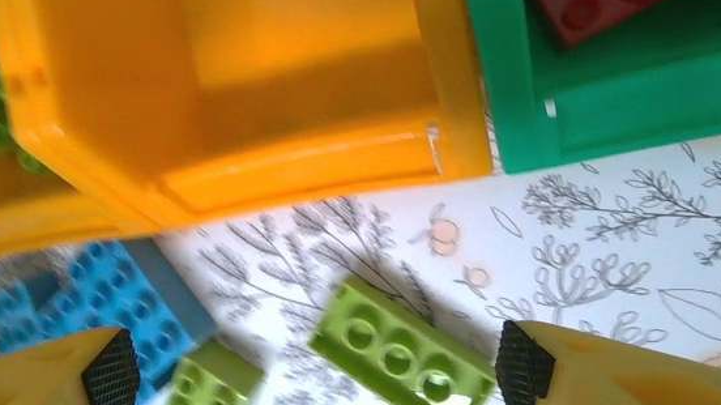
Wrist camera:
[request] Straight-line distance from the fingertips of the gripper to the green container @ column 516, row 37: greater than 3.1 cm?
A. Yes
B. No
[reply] A.
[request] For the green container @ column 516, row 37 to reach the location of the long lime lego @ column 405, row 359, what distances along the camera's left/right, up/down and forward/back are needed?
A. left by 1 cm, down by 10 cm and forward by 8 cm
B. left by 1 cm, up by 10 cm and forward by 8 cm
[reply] A.
